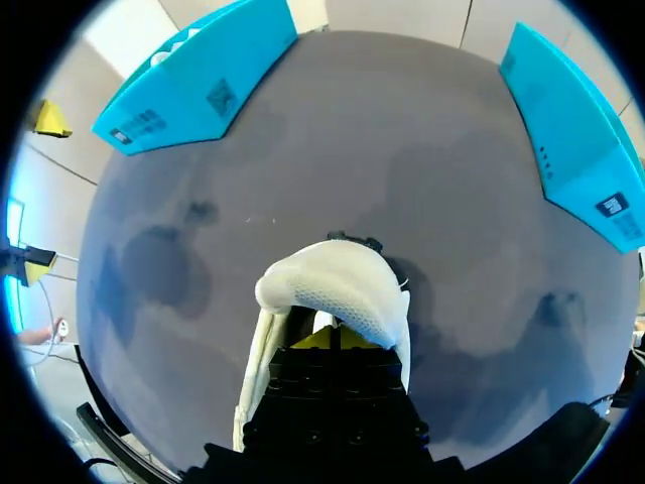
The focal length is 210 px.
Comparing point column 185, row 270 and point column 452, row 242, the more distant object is point column 185, row 270.
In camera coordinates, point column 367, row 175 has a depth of 183mm.
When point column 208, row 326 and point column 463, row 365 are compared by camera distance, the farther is point column 208, row 326.
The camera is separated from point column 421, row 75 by 207mm.
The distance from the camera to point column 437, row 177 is 176mm.
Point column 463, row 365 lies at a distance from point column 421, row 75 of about 353mm.
